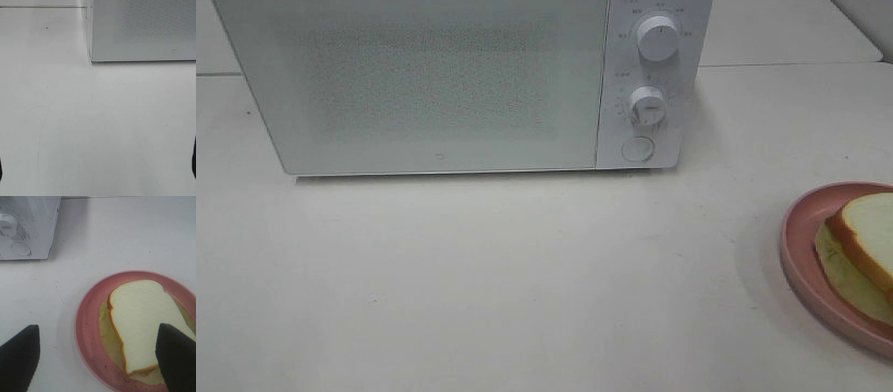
### Is the microwave at (174, 24) less than 7 inches away from the gripper tips or not? (Y/N)
N

